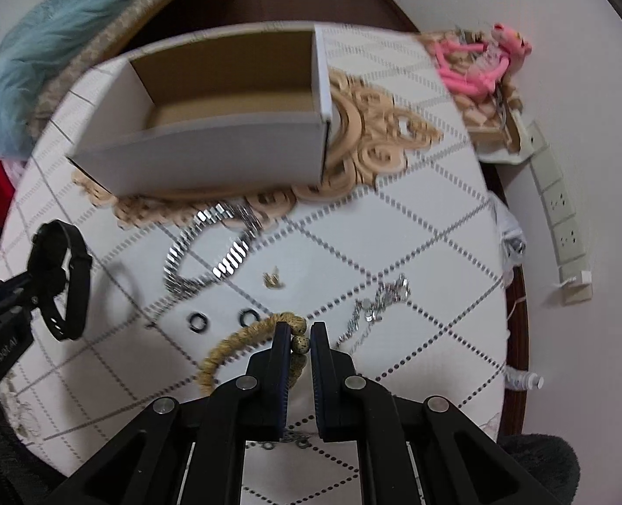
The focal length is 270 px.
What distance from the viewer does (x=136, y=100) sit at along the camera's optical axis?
18.2cm

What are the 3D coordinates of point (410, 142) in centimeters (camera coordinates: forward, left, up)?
(21.2, -8.8, 9.7)

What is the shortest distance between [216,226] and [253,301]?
0.201ft

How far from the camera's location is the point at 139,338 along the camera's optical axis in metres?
0.158

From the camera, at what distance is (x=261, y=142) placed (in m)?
0.150

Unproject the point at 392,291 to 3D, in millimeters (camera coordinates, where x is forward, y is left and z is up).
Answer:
(173, -54, -26)

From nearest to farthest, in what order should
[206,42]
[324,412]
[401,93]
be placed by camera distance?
[324,412] → [206,42] → [401,93]

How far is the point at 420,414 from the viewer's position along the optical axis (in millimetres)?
62

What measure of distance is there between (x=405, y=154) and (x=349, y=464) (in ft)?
0.787

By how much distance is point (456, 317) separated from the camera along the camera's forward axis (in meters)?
0.168

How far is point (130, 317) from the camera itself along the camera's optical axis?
0.162 meters

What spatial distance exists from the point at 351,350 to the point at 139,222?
18.7 cm

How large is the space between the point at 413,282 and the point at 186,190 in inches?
7.21

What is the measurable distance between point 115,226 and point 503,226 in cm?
66.5

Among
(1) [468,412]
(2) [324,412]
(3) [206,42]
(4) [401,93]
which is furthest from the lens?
(4) [401,93]

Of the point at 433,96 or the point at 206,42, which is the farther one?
the point at 433,96

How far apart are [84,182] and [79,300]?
0.515 feet

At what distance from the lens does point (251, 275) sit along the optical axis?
17.4cm

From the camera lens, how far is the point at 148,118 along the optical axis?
20.9 cm

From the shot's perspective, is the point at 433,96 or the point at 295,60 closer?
the point at 295,60

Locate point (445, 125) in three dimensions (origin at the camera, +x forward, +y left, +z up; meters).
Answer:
(0.222, -0.134, 0.126)

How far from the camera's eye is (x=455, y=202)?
0.195m

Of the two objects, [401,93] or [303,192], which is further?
[401,93]
